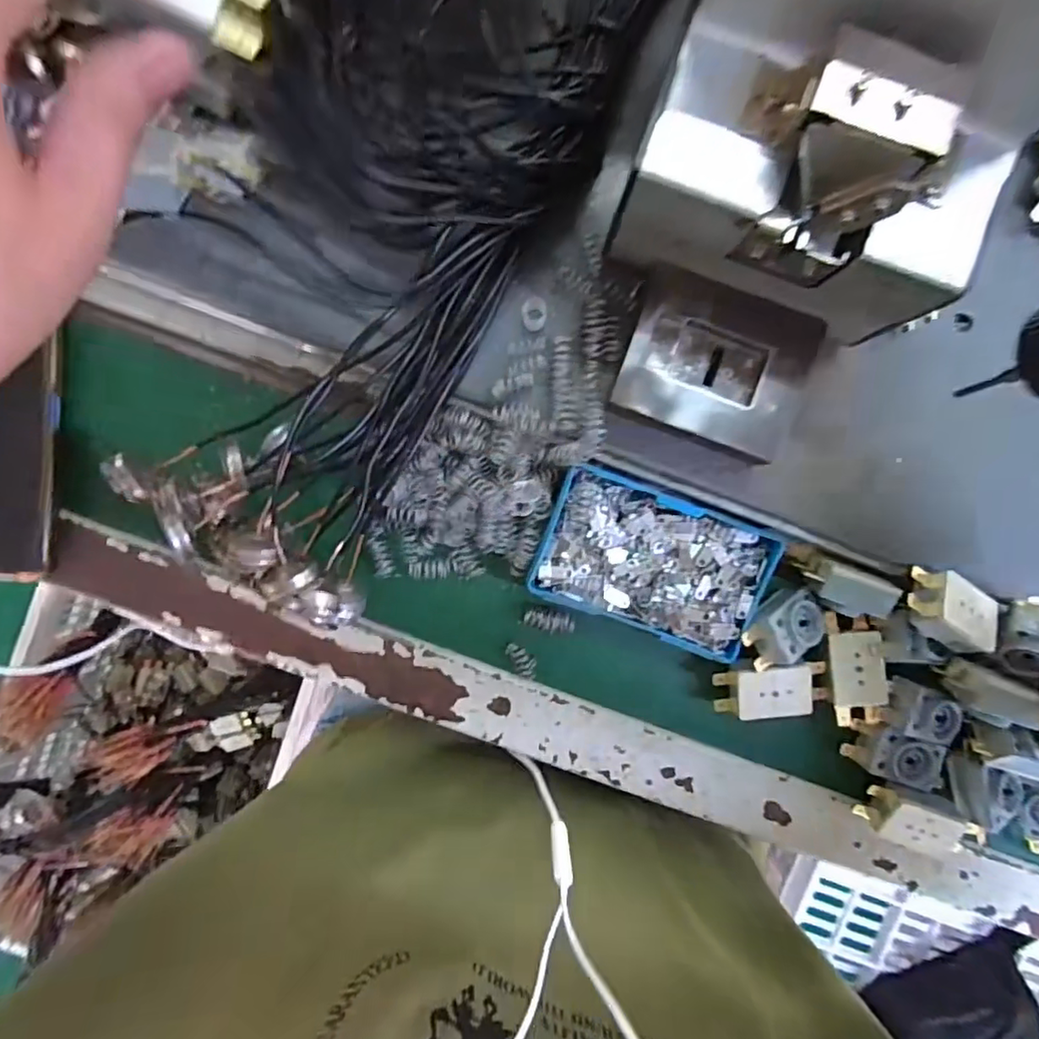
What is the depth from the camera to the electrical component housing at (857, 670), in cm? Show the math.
Opposite edges: (834, 613), (841, 727)
Actual size across the line of sight ≈ 6.0 cm
Size in the image = √((841 − 834)² + (727 − 613)²) = 114 px
Focal length ≈ 600 px
Distance from the camera = focal length × actual size ÷ size in the image = 600 × 6.0 ÷ 114 = 31.6 cm
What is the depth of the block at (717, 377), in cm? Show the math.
Opposite edges: (631, 335), (800, 400)
Actual size across the line of sight ≈ 8.5 cm
Size in the image = √((800 − 631)² + (400 − 335)²) = 181 px
Distance from the camera = focal length × actual size ÷ size in the image = 600 × 8.5 ÷ 181 = 28.2 cm
